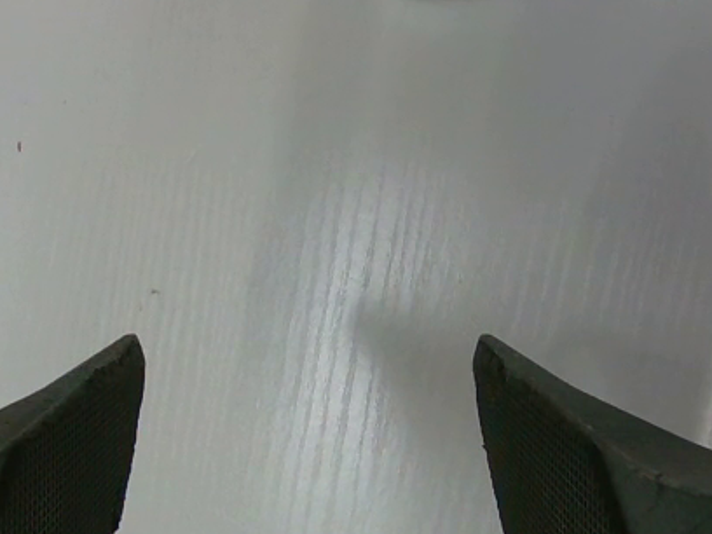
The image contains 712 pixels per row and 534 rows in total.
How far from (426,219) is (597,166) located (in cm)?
4.6

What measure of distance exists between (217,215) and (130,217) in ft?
0.115

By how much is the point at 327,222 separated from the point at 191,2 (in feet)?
0.290

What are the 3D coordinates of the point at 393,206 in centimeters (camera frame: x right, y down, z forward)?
(1.0, -1.7, 19.3)

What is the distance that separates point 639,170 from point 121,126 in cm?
16.3

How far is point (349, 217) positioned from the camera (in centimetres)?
19.8

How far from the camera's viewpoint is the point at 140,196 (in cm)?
22.6

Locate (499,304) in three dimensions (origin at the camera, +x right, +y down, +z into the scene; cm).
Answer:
(3.8, 1.0, 18.2)

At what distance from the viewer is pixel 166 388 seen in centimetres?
22.1

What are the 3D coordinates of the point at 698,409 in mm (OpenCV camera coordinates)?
(81, 33, 165)

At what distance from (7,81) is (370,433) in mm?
188

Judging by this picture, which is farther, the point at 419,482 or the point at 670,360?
the point at 419,482

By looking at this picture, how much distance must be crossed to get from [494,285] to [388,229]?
0.109 ft

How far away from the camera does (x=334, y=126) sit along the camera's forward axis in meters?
0.200

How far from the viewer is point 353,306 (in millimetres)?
197

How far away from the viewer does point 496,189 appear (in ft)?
0.600

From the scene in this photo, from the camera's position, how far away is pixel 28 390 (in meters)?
0.244

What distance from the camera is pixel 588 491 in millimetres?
89

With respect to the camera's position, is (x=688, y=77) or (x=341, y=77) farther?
(x=341, y=77)

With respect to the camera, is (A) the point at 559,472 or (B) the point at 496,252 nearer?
(A) the point at 559,472

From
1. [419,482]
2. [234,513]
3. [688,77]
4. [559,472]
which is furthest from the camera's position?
[234,513]

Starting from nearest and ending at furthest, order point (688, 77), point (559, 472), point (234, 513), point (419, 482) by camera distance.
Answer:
point (559, 472), point (688, 77), point (419, 482), point (234, 513)

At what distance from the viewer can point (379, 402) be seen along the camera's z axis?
0.194m
